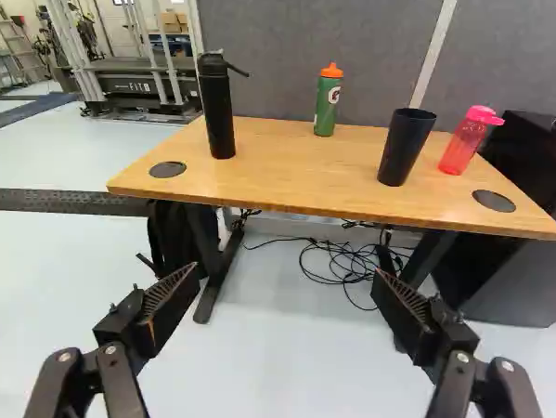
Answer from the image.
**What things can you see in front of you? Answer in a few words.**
Table, bottles, black tumbler, cables, backpack, treadmill

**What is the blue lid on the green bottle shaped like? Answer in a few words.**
The green bottle's lid is orange, not blue.

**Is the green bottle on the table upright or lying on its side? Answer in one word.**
Upright

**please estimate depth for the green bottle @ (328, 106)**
75.8 cm.

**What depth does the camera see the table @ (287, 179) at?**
57.1 cm.

